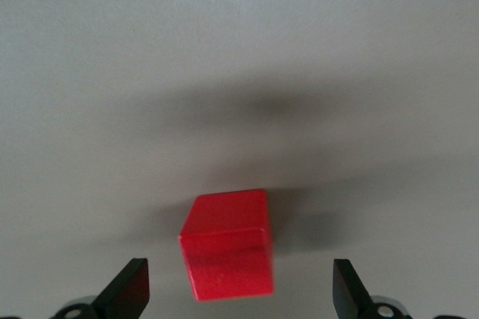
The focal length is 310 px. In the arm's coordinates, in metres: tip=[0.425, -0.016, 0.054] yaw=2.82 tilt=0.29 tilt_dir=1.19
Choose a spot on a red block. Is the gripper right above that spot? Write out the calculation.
Red block: pixel (225, 235)
Spot straight below the gripper: (244, 240)
Error right in the picture ≈ -0.011 m
Error up in the picture ≈ 0.003 m
Picture right, in the arm's axes = (cos(yaw), sin(yaw)) = (cos(2.82), sin(2.82)) = (-0.949, 0.316)
Picture up, in the arm's axes = (-sin(yaw), cos(yaw)) = (-0.316, -0.949)
Move = error right × picture right + error up × picture up = -0.011 × (-0.949, 0.316) + 0.003 × (-0.316, -0.949) = (0.009, -0.006) m
Target = tip + move = (0.425, -0.016) + (0.009, -0.006) = (0.434, -0.022) m
Distance to move = √(0.009² + (-0.006)²) = 0.011 m
Lined up (within 0.02 m)? 0.011 < 0.02, so yes
